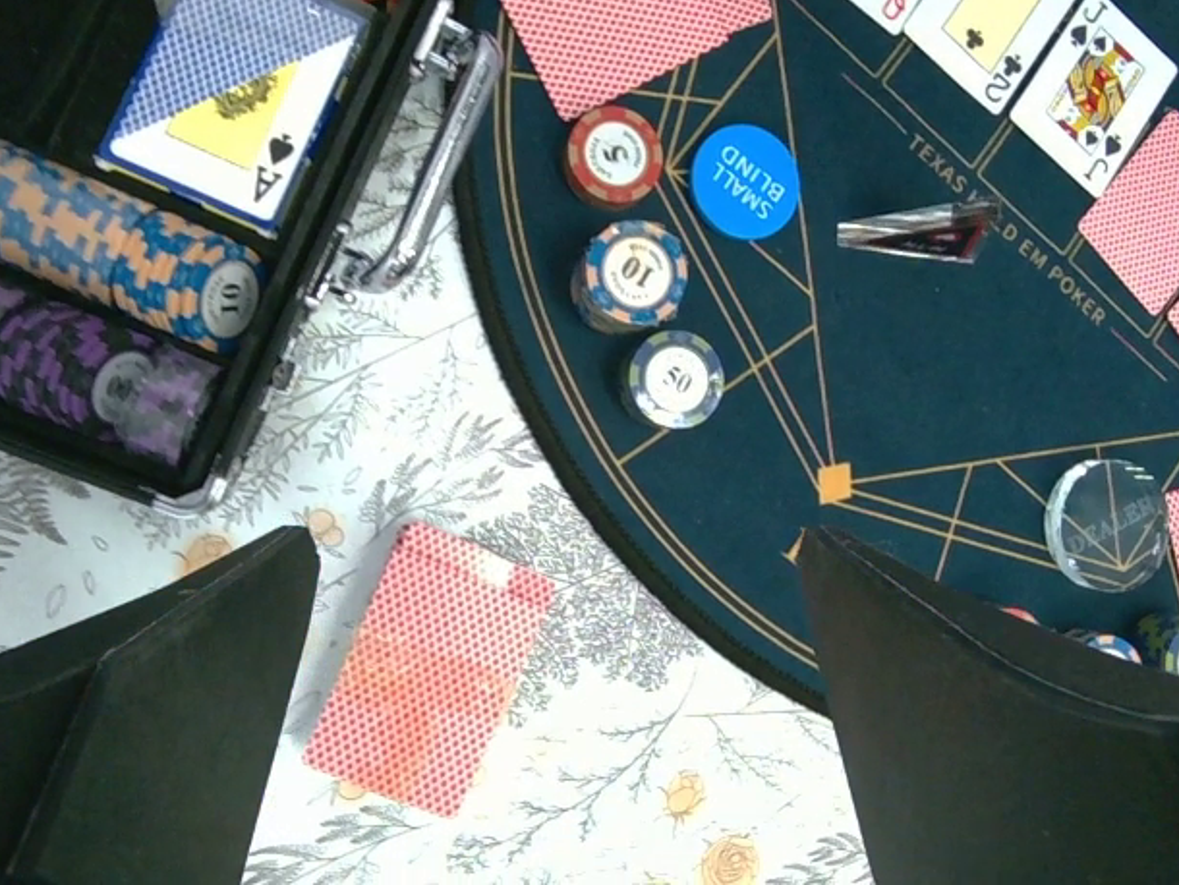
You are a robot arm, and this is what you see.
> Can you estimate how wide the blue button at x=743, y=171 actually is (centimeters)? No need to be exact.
5
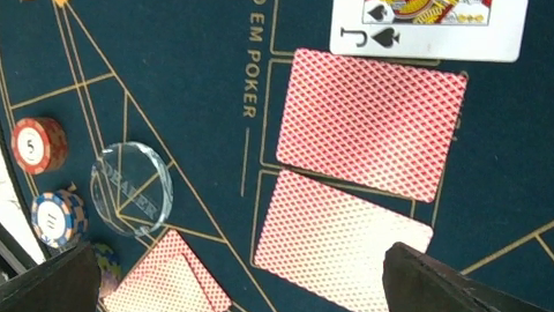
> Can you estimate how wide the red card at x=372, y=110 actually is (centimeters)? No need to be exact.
9
